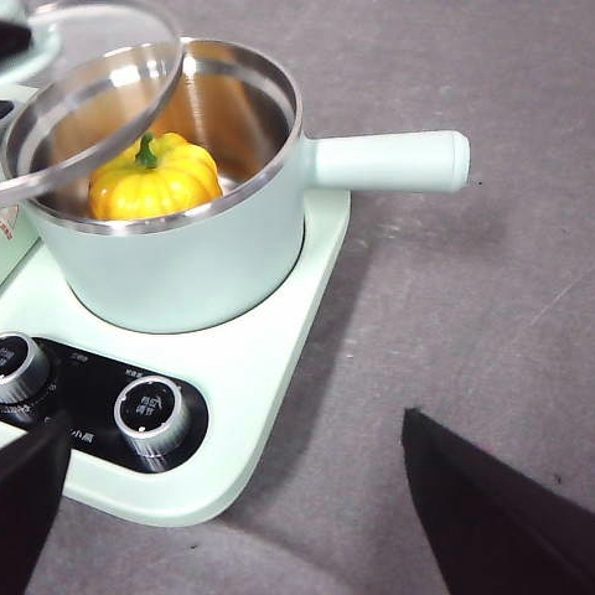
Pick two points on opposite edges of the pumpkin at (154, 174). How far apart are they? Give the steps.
Actual span ≈ 7.5 cm
Opposite edges: (88, 188), (216, 162)
Apparent span = √((216 − 88)² + (188 − 162)²) = 131 px
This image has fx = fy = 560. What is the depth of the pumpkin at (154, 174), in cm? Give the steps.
Distance from the camera = focal length × actual span ÷ apparent span = 560 × 7.5 ÷ 131 = 32.1 cm
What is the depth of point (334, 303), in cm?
37.6
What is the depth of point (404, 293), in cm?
37.4
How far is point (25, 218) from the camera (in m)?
0.350
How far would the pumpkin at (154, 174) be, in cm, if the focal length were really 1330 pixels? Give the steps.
Distance from the camera = focal length × actual span ÷ apparent span = 1330 × 7.5 ÷ 131 = 76.1 cm
